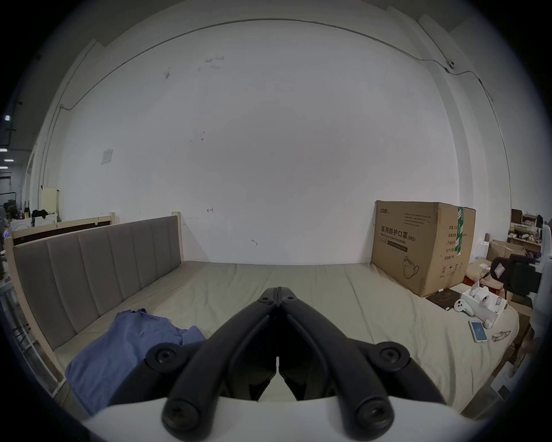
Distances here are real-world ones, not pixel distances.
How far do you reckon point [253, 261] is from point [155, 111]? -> 163.3 cm
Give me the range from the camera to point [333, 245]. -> 116.4 cm
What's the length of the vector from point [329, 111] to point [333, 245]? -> 104.3 cm
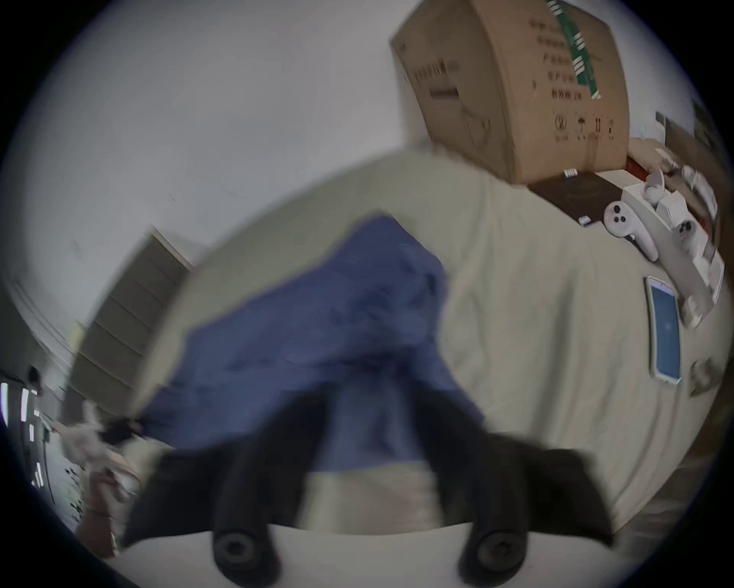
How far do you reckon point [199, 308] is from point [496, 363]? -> 74.2 cm
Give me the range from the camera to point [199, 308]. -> 54.3 cm
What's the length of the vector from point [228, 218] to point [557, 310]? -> 126.5 cm
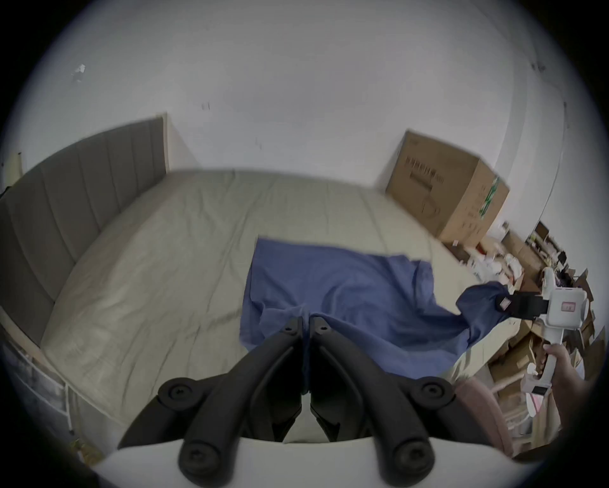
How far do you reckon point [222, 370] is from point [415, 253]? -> 70.7 cm
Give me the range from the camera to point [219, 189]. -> 72.5 cm
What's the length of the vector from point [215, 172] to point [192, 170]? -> 17.8 cm
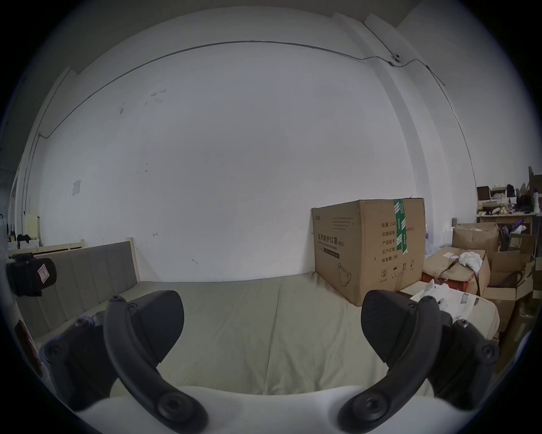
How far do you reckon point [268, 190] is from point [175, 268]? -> 96.2 cm
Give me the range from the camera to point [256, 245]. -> 117.0 cm
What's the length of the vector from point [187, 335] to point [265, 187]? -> 103.8 cm
